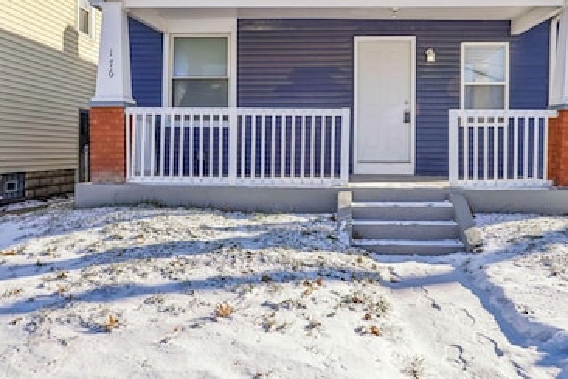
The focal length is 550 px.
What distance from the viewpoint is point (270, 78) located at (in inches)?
331

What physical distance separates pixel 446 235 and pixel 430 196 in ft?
2.63

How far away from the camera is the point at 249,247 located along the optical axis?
4789 mm

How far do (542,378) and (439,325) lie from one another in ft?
2.64

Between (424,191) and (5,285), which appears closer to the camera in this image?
(5,285)

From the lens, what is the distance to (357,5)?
21.6 feet

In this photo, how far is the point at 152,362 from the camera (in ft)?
9.50

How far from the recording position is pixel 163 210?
20.6 feet

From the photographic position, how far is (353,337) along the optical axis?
329 centimetres

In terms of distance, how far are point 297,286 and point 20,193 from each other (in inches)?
300

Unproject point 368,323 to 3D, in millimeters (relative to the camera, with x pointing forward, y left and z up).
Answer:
(3516, -534, -837)

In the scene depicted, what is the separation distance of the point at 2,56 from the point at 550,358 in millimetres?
9124

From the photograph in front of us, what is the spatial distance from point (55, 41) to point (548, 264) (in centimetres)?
988

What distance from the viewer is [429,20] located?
8.08 meters

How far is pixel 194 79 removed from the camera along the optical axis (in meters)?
8.46

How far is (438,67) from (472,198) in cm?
269

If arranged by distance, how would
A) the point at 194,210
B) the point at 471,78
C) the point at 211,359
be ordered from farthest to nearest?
1. the point at 471,78
2. the point at 194,210
3. the point at 211,359

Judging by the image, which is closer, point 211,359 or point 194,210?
point 211,359

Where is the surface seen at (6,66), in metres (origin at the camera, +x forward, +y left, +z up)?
(9.27, 4.63, 2.08)

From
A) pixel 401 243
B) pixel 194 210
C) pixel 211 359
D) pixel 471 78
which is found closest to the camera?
pixel 211 359

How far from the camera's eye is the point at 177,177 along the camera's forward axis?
6873 millimetres

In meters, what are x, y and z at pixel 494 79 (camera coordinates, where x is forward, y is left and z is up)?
(8.16, -3.20, 1.67)

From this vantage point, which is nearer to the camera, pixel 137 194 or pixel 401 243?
pixel 401 243
